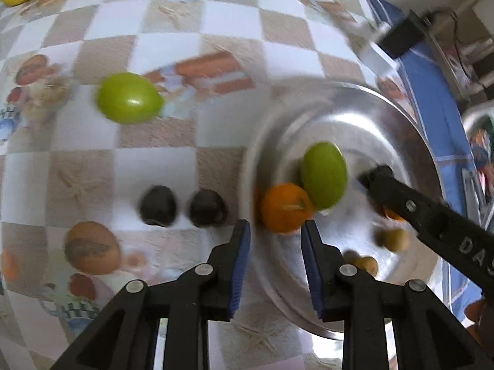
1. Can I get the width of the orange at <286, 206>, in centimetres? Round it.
4 centimetres
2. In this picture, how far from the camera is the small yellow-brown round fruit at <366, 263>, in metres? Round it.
0.17 metres
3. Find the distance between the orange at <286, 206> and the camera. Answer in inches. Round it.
6 inches
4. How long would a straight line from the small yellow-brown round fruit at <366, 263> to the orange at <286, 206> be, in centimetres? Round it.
9 centimetres
